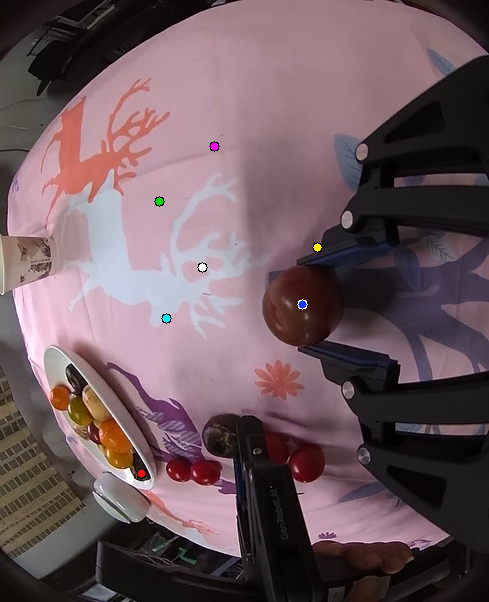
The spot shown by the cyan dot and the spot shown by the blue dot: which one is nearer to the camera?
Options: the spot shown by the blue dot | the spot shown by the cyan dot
the spot shown by the blue dot
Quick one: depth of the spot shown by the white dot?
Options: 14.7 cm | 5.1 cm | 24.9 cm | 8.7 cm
14.7 cm
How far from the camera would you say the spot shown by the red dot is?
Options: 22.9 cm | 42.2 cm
22.9 cm
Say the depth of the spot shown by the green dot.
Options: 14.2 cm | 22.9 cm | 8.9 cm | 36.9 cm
14.2 cm
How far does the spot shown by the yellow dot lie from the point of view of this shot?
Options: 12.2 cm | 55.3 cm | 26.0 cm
12.2 cm
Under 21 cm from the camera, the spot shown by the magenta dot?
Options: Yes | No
Yes
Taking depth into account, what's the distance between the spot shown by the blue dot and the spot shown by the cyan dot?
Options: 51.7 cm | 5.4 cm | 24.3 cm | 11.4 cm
11.4 cm
